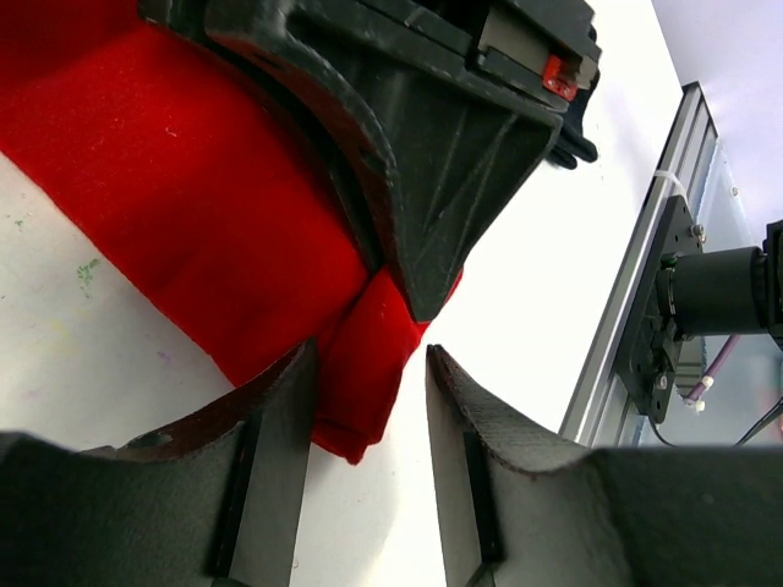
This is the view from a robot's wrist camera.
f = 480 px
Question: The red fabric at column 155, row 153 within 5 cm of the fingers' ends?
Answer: Nope.

